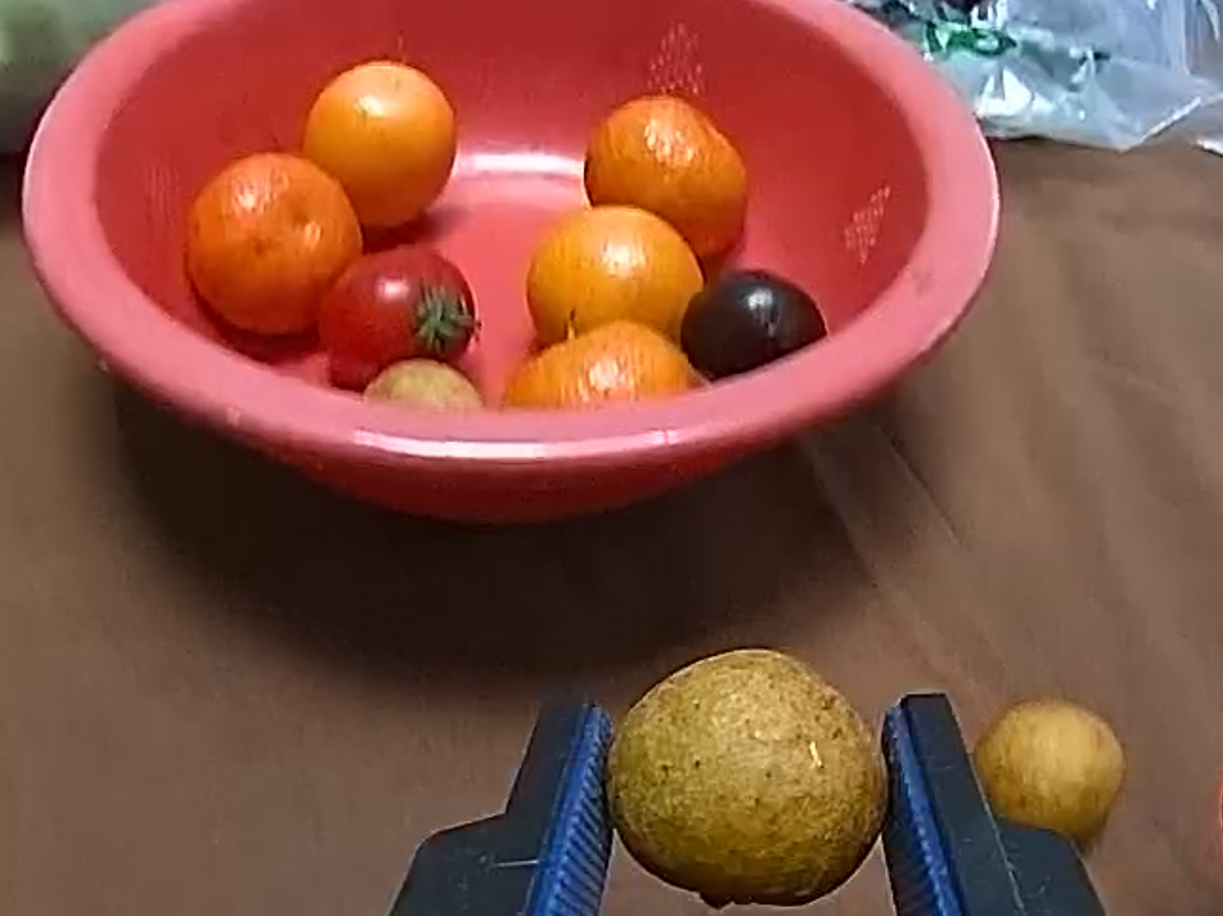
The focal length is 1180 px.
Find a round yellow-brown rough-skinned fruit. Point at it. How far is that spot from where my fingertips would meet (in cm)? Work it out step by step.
Where the fingertips would meet: pixel (741, 742), depth: about 13.1 cm
Round yellow-brown rough-skinned fruit: pixel (742, 774), depth: about 10.6 cm
Ahead = object depth - fingertip depth = 10.6 - 13.1 = -2.5 cm
Right of the fingertips: about 0.0 cm
Down from the fingertips: about -0.3 cm
Distance = sqrt(ahead^2 + right^2 + down^2) = sqrt((-2.5)^2 + 0.0^2 + (-0.3)^2) = 2.5 cm
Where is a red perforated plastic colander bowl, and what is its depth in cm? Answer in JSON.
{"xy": [543, 29], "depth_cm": 29.4}
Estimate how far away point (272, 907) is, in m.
0.162
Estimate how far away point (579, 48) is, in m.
0.296
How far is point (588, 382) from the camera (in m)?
0.207
